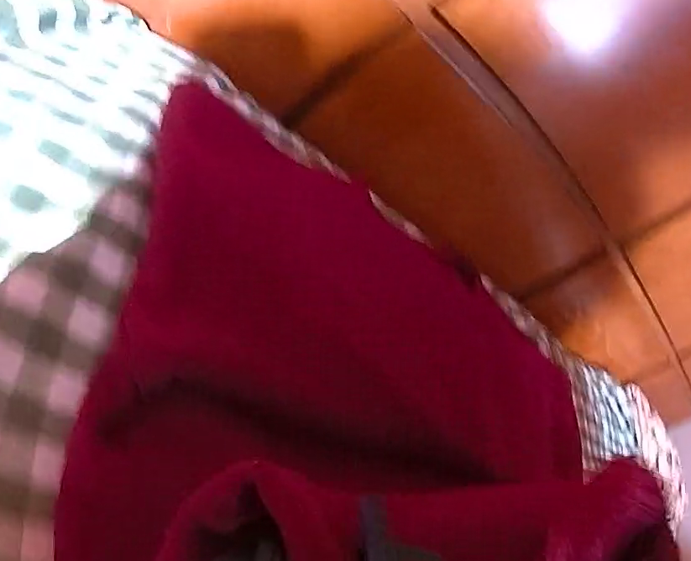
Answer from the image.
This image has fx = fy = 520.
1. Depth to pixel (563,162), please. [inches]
Pixel (563,162) has a depth from the camera of 20.9 in.
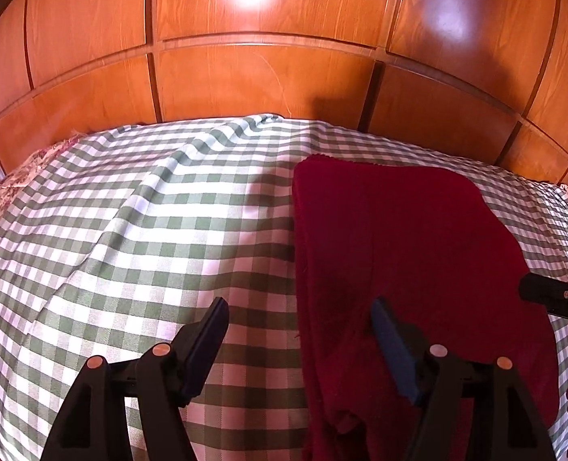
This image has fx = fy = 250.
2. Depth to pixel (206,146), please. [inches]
Pixel (206,146) has a depth from the camera of 12.5 in.
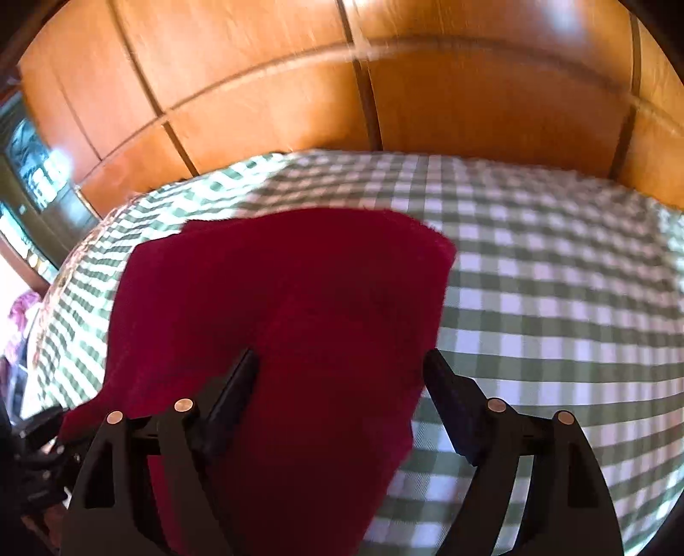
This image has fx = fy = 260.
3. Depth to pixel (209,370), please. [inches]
Pixel (209,370) has a depth from the camera of 4.7 in.
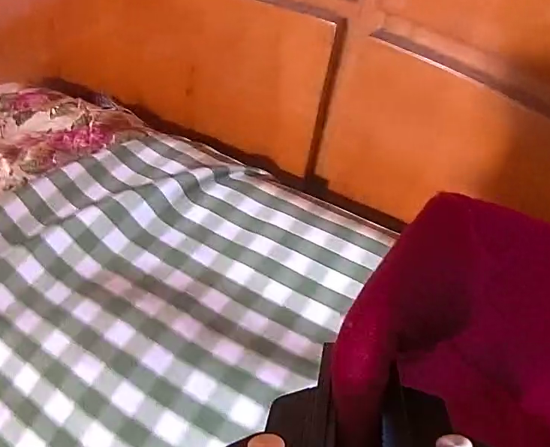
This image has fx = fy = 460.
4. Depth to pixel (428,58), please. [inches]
Pixel (428,58) has a depth from the camera of 12.1 in.
